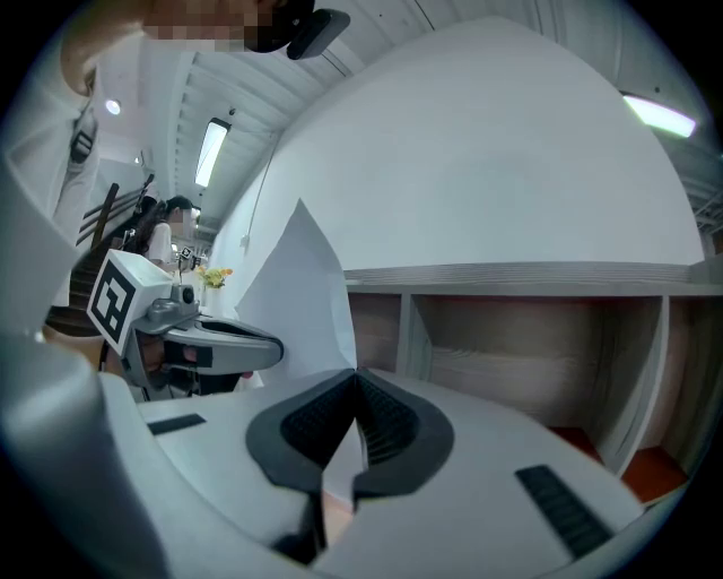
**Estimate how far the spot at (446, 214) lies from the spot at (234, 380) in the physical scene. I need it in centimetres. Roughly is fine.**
Approximately 43 centimeters.

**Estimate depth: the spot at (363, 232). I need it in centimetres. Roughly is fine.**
Approximately 44 centimeters.

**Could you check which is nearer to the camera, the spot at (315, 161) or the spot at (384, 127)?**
The spot at (384, 127).

